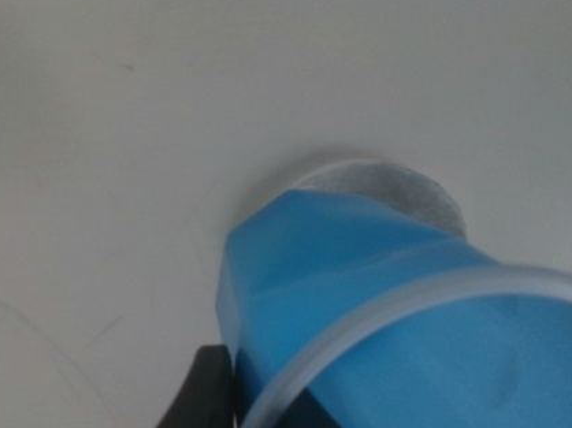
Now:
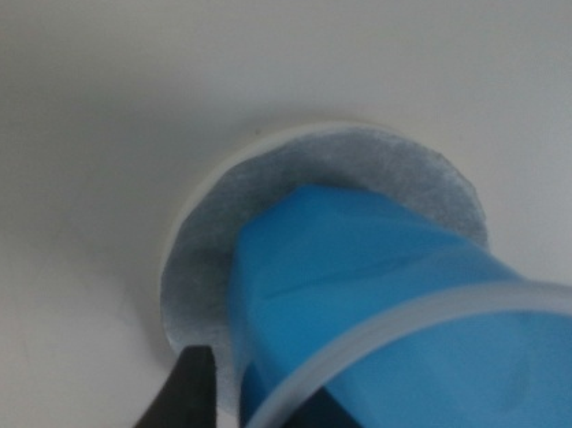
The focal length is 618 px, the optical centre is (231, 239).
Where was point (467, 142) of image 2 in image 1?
[454, 176]
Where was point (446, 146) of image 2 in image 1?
[440, 178]
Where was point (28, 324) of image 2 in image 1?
[157, 280]
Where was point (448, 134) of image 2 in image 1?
[441, 170]
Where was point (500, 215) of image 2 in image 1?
[478, 228]
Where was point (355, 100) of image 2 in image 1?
[381, 143]
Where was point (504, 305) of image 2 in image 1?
[482, 291]
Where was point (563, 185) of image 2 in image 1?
[520, 211]
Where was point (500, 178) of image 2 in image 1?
[477, 203]
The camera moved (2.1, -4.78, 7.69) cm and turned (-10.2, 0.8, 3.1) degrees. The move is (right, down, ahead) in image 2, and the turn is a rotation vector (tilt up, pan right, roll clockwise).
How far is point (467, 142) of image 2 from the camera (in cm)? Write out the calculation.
In image 1: (454, 176)
Lens distortion: small
Corrected for the turn = (454, 176) rotated by (10.2, -0.8, -3.1) degrees = (445, 50)
Shift in y = 50 - 142 = -92 px
Pixels from centre = 50 - 239 = -189 px
Depth = (focal length * move down - pixels from centre * move ahead) / shift = (618 * (-4.78) - (-189) * 7.69) / (-92) = (-2954.04 - (-1453.41)) / (-92) = -1500.63 / (-92) = 16.3 cm
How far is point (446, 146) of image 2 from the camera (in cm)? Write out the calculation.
In image 1: (440, 178)
Lens distortion: small
Corrected for the turn = (440, 178) rotated by (10.2, -0.8, -3.1) degrees = (431, 53)
Shift in y = 53 - 146 = -93 px
Pixels from centre = 53 - 239 = -186 px
Depth = (focal length * move down - pixels from centre * move ahead) / shift = (618 * (-4.78) - (-186) * 7.69) / (-93) = (-2954.04 - (-1430.34)) / (-93) = -1523.7 / (-93) = 16.4 cm
